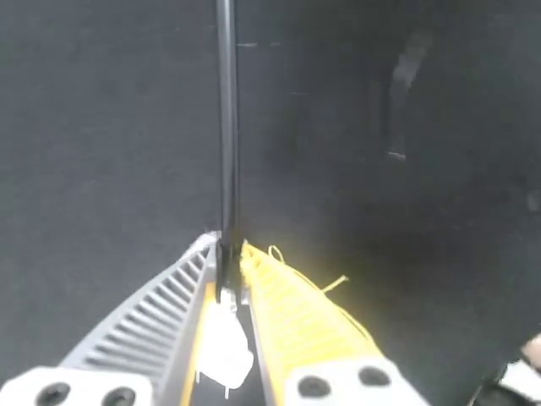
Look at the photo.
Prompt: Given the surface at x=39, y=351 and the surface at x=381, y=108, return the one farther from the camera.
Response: surface at x=39, y=351

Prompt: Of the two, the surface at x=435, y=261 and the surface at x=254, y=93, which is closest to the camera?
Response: surface at x=254, y=93

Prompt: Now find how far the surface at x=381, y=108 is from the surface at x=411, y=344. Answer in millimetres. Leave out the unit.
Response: 152

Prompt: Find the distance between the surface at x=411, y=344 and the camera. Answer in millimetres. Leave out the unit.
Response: 247

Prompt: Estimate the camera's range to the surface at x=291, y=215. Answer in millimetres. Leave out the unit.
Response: 214

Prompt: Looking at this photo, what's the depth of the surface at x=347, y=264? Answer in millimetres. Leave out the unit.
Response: 226

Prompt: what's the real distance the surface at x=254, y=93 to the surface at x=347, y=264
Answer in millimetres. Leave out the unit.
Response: 112

